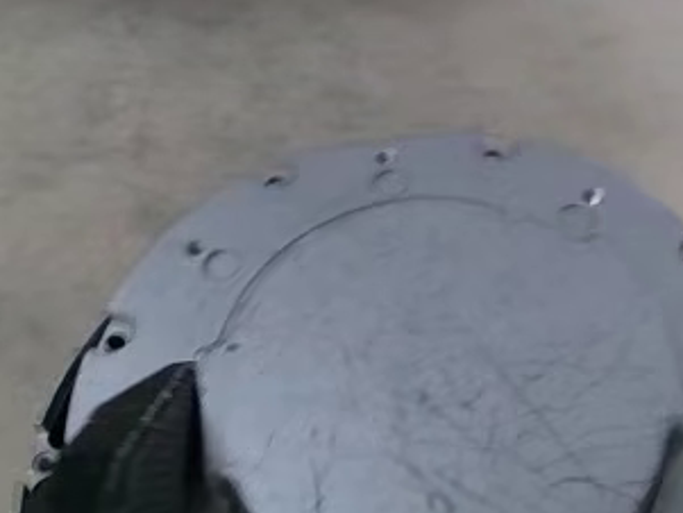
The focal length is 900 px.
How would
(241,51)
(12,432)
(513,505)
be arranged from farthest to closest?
(241,51), (12,432), (513,505)

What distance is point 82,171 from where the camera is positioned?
18.8 cm

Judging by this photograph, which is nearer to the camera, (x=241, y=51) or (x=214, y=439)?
(x=214, y=439)

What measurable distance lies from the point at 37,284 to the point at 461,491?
0.106 meters

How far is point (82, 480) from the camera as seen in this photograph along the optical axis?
0.256 feet

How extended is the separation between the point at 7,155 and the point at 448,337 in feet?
0.408

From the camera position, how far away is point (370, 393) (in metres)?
0.099

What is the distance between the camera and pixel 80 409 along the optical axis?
0.338 ft

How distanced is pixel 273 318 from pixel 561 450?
3.6cm

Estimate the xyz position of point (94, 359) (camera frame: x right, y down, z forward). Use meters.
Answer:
(-0.030, 0.012, 0.108)

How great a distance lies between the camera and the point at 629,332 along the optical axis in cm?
10.3

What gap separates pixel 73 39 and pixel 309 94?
0.059 metres

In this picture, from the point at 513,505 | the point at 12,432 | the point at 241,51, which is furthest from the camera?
the point at 241,51

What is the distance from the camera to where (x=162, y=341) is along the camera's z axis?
109 millimetres

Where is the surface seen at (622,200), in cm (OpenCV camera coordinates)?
(3.8, -0.7, 12.0)

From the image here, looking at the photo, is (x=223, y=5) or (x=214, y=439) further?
(x=223, y=5)

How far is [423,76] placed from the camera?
0.210 m

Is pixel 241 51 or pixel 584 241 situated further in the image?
pixel 241 51

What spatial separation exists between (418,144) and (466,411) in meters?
0.044

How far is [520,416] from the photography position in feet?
0.316

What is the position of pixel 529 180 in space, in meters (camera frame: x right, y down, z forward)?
(0.025, -0.010, 0.121)

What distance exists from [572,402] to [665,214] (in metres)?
0.035

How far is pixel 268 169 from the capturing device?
12.4 centimetres
